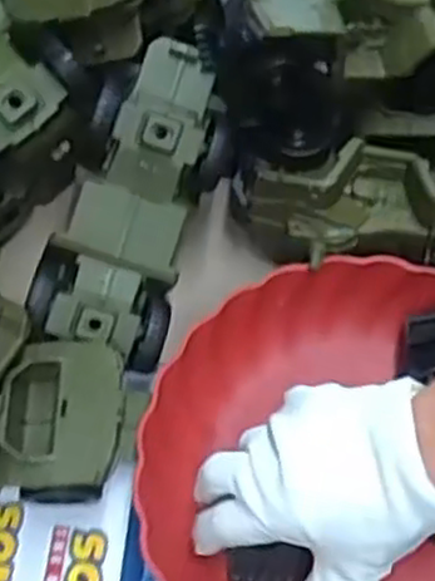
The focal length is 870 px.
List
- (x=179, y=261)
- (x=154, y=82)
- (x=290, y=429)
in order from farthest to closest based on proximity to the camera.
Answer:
(x=179, y=261)
(x=154, y=82)
(x=290, y=429)

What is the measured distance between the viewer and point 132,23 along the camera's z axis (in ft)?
1.585

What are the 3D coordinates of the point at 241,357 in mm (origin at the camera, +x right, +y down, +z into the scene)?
(15, 39, 522)

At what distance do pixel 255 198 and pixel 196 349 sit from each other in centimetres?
9.7

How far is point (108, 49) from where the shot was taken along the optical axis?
1.597 feet

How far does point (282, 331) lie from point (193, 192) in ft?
0.323

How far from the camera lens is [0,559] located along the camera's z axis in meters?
0.514

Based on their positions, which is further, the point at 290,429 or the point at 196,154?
the point at 196,154

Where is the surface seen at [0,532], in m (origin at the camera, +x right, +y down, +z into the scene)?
(-0.123, 0.138, 0.520)

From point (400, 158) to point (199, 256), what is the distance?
14.8 centimetres

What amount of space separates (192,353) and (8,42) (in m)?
0.198

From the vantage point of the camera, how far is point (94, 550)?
0.510m

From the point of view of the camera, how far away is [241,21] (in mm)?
464

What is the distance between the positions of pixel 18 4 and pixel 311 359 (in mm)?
259

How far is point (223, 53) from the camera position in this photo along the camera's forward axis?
19.15 inches

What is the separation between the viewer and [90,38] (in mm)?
483

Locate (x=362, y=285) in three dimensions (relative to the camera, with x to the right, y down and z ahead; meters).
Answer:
(0.088, -0.003, 0.520)

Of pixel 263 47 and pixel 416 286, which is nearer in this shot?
pixel 263 47

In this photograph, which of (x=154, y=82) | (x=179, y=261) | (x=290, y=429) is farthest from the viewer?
(x=179, y=261)

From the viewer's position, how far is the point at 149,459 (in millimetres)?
493

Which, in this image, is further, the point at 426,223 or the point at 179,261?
the point at 179,261

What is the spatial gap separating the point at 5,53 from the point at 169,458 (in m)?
0.239

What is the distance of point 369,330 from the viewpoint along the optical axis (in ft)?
1.727
